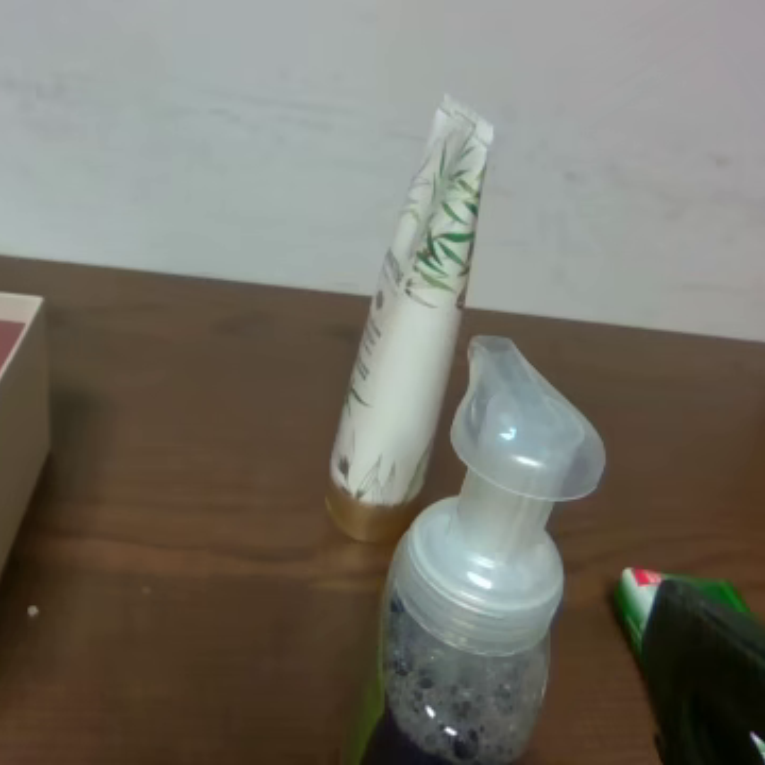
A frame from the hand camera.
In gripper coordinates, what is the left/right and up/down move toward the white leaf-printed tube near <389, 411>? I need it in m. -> right by 0.039, then down by 0.072
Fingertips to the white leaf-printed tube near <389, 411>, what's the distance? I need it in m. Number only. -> 0.223
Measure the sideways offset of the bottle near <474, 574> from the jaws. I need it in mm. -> right by 41
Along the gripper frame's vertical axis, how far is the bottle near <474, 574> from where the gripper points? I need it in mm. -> down by 41
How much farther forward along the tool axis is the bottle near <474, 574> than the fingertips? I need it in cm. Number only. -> 6.0
